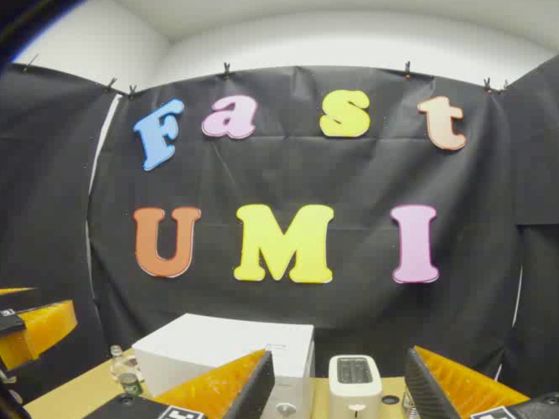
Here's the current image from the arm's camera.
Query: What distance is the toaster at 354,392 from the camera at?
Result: 0.421 m
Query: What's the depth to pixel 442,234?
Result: 0.784 m
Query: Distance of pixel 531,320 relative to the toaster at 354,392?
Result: 0.675 m
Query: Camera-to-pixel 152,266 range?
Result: 1.001 m
